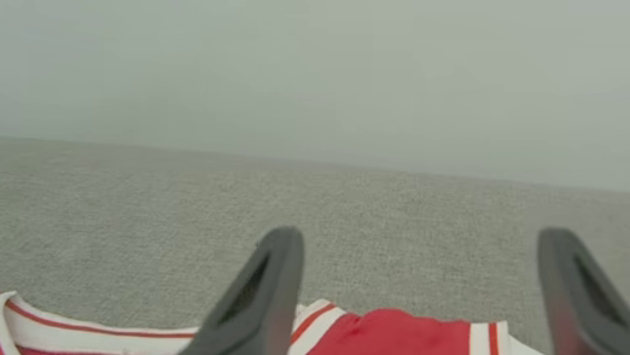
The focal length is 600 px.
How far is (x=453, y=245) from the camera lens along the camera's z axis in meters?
0.318

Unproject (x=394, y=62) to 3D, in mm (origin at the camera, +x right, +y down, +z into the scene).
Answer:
(74, -108, 553)

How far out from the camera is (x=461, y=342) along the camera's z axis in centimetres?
23.2

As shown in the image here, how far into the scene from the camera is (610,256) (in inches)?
11.88

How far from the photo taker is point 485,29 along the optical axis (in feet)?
1.685

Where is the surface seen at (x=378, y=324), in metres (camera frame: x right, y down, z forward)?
(0.027, 0.062, 0.245)

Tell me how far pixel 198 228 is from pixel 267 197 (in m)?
0.051

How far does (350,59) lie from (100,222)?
29.1 cm

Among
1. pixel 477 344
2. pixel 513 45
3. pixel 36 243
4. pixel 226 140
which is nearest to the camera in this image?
pixel 477 344

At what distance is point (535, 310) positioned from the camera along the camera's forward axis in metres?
0.264

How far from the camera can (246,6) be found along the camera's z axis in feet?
1.889

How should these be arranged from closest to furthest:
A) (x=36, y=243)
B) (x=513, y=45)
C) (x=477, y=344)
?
(x=477, y=344)
(x=36, y=243)
(x=513, y=45)

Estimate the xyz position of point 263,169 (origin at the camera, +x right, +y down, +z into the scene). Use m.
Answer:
(-0.034, -0.005, 0.425)

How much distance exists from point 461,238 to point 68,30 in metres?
0.495

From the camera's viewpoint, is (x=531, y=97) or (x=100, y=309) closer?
(x=100, y=309)

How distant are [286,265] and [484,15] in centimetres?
46.5

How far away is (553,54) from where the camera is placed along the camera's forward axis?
19.83 inches

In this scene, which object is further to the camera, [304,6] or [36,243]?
[304,6]

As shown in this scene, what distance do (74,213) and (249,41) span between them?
27.5 centimetres

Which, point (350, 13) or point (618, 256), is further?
point (350, 13)

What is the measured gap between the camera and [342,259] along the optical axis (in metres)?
0.312

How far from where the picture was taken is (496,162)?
22.16 inches

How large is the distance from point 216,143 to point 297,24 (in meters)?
0.160
